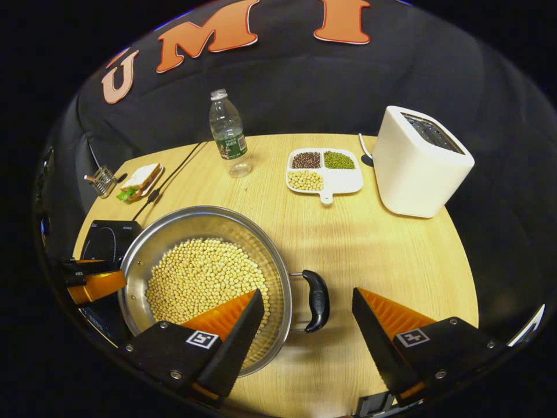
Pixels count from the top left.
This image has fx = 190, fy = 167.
Q1. Is it the pot located at (203, 278) or the spot at pixel (151, 211) that's farther from the camera?
A1. Probably the spot at pixel (151, 211).

Q2. Taking 40 centimetres as the threshold, is the toaster located at (421, 162) beyond it from the camera? Answer yes or no.
A2. No

Q3. Compare the depth of the spot at pixel (294, 328) and the spot at pixel (243, 122); which is closer to the camera?
A3. the spot at pixel (294, 328)

Q4. How much more depth does the spot at pixel (253, 219) have than the spot at pixel (322, 318)?
A4. 16.1 centimetres, approximately.

Q5. Could you estimate how far the spot at pixel (196, 94) is from the camera?
A5. I'd estimate 46.7 centimetres.

Q6. Give me the range from the camera to the spot at pixel (281, 83).
A6. It's about 43.8 centimetres away.

